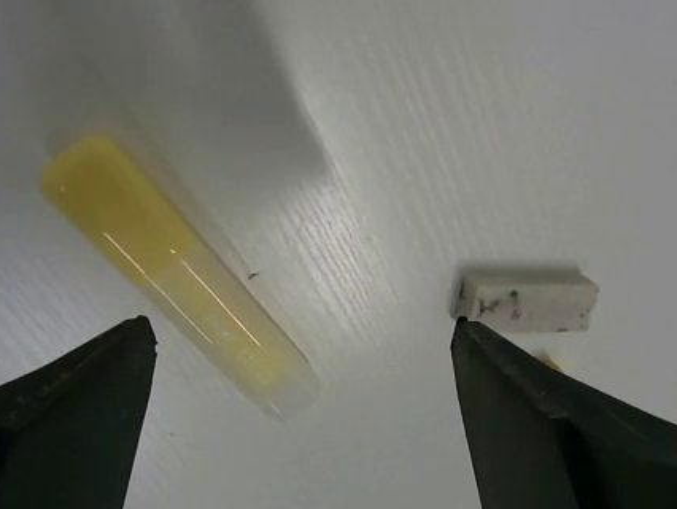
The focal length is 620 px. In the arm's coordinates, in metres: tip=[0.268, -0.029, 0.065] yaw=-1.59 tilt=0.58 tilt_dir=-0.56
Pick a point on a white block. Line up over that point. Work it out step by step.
White block: pixel (547, 303)
Where the gripper would land: (245, 244)
Offset right in the image ~ 0.113 m
Offset up in the image ~ -0.034 m
Image right, in the arm's axes = (cos(yaw), sin(yaw)) = (cos(-1.59), sin(-1.59)) = (-0.019, -1.000)
Image up, in the arm's axes = (-sin(yaw), cos(yaw)) = (1.000, -0.019)
Move = offset right * image right + offset up * image up = 0.113 * (-0.019, -1.000) + (-0.034) * (1.000, -0.019) = (-0.036, -0.112) m
New position = tip + move = (0.268, -0.029) + (-0.036, -0.112) = (0.232, -0.141) m
Distance to move = sqrt((-0.036)**2 + (-0.112)**2) = 0.118 m
Lined up already (within 0.02 m)? 0.118 >= 0.02, so no
